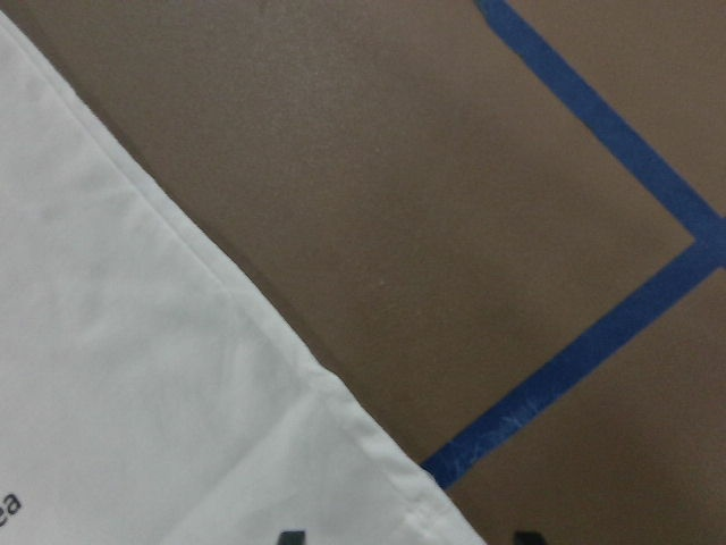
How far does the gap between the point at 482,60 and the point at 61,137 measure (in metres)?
0.156

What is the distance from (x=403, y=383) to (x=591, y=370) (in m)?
0.057

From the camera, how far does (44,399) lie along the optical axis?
180 mm

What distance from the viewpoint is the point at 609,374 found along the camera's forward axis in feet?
0.512

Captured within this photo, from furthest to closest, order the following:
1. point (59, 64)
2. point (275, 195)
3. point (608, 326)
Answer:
1. point (59, 64)
2. point (275, 195)
3. point (608, 326)

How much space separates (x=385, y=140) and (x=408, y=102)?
0.015m

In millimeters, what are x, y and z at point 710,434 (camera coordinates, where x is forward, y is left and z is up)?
(150, -99, -47)

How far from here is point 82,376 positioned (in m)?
0.179

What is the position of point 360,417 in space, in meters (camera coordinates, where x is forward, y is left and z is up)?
(0.164, 0.001, -0.046)

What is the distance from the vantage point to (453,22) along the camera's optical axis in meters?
0.181

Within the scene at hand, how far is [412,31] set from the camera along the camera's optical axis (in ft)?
0.598

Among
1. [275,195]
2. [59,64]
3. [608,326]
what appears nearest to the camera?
[608,326]

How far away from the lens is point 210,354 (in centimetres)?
17.4

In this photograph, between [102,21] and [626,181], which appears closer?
[626,181]

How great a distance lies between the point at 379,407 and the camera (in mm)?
164

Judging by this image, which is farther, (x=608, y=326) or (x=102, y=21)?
(x=102, y=21)

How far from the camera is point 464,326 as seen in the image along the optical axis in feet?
0.539

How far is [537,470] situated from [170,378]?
0.119m

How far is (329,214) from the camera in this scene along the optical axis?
6.94 inches

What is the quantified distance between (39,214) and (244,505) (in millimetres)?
128

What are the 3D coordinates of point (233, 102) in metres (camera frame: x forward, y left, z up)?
(0.188, 0.047, 0.060)

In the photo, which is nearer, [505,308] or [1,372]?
[505,308]

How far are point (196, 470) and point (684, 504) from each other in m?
0.146
